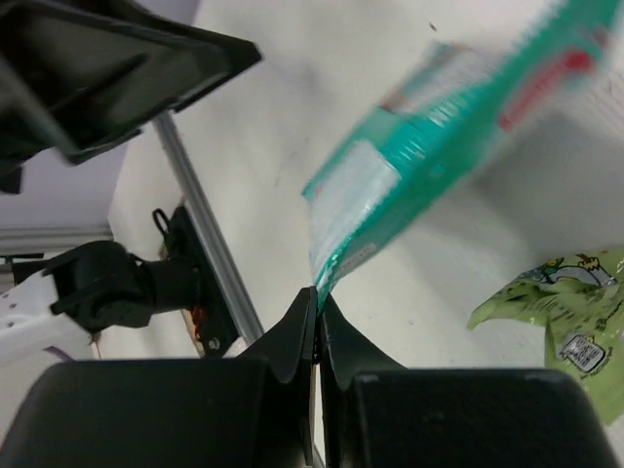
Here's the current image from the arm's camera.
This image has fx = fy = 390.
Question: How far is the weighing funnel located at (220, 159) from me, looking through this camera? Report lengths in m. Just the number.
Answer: not found

Question: What distance separates point (485, 280) from the camera? Report lengths in m. Just the number.
Answer: 0.230

Question: How far from the camera would you say point (96, 151) is? Report lengths in m. Just the number.
Answer: 0.185

Question: What distance is the green packet located at (565, 312) from the camera at? Report lengths in m. Just the number.
Answer: 0.190

